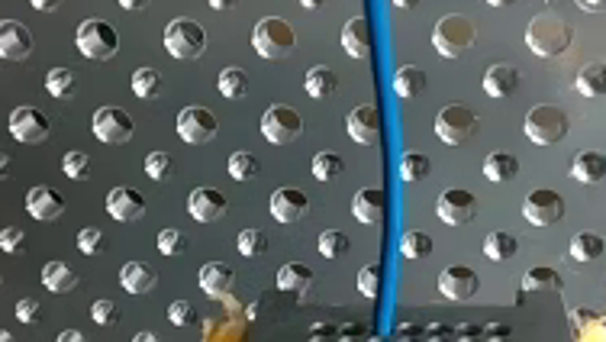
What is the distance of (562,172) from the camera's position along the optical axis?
216mm

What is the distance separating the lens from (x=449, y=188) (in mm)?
223

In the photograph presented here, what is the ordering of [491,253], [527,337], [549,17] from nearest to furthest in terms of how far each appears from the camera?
[527,337], [549,17], [491,253]

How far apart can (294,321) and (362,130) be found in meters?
0.104

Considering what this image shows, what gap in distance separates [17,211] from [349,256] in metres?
0.082

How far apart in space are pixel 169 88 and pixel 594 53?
9.5 cm

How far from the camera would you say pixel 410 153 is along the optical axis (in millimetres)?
221

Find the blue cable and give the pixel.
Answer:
(381, 56)

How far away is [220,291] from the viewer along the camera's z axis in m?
0.244

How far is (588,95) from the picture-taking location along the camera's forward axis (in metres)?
0.209

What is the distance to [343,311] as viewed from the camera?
0.411 feet

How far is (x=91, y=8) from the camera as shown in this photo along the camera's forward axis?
0.731 feet

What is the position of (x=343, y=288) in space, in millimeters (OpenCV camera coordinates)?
(10, 29, 238)

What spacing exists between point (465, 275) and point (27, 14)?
0.386ft

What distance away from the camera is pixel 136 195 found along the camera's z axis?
0.796 feet

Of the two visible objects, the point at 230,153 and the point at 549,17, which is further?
the point at 230,153

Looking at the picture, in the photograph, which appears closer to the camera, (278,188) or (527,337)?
(527,337)

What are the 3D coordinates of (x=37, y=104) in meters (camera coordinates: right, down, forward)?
(-0.061, -0.015, 0.234)
